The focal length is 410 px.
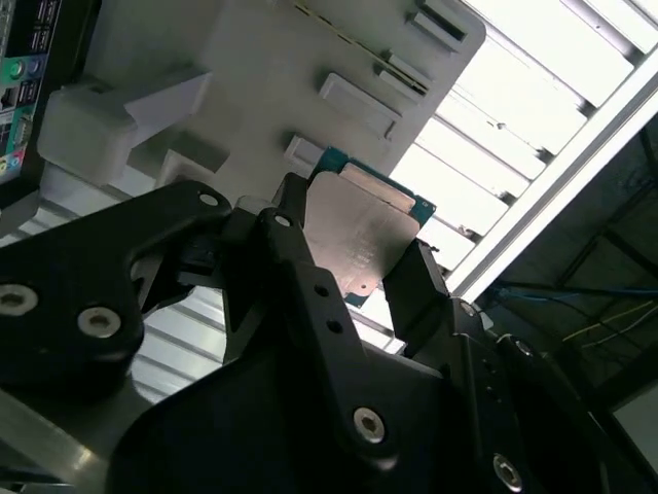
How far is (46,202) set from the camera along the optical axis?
0.321 meters

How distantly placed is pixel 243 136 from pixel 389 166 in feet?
0.350

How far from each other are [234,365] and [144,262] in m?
0.029

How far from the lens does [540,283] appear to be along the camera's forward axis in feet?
4.127

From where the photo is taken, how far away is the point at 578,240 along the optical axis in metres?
1.201

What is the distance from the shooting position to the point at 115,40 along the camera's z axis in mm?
260

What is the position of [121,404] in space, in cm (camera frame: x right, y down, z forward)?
(-3.1, 2.4, 6.0)

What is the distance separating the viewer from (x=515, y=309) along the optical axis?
129.6 centimetres

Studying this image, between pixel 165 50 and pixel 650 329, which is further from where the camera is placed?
pixel 650 329

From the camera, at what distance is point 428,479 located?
0.213 feet

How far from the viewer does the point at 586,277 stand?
4.049ft

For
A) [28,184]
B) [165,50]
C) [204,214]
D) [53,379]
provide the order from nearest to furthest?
1. [53,379]
2. [204,214]
3. [165,50]
4. [28,184]

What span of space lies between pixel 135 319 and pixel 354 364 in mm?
37

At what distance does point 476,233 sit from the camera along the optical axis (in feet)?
1.080

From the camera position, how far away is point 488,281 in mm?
348

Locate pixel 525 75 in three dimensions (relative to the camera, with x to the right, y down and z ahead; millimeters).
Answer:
(134, -114, 272)

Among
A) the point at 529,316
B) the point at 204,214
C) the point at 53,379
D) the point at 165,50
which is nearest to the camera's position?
the point at 53,379

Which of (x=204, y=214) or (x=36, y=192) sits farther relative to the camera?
(x=36, y=192)

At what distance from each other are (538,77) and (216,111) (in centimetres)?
22.0

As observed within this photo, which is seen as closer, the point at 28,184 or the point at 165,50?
the point at 165,50

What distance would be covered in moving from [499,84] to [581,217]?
3.571 ft

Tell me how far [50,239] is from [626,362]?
1.809m

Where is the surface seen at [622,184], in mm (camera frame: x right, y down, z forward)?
(822, -167, 1120)
